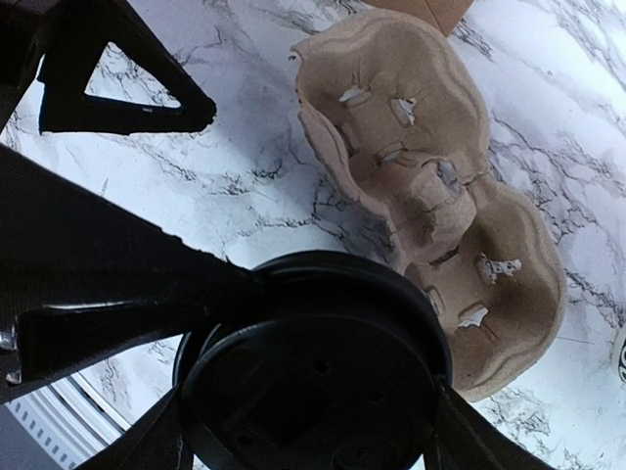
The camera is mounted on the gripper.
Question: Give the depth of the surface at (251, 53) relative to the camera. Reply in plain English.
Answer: 0.200 m from the camera.

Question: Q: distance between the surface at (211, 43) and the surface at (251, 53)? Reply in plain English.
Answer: Roughly 0.031 m.

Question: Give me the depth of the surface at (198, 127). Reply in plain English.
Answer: Close to 0.141 m.

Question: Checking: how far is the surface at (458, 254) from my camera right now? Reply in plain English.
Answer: Around 0.197 m.

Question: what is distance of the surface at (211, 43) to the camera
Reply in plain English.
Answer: Maybe 0.200 m.

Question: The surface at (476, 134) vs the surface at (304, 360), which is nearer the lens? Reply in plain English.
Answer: Closer: the surface at (304, 360)

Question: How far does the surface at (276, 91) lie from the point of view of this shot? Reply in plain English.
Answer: It's roughly 0.200 m from the lens.

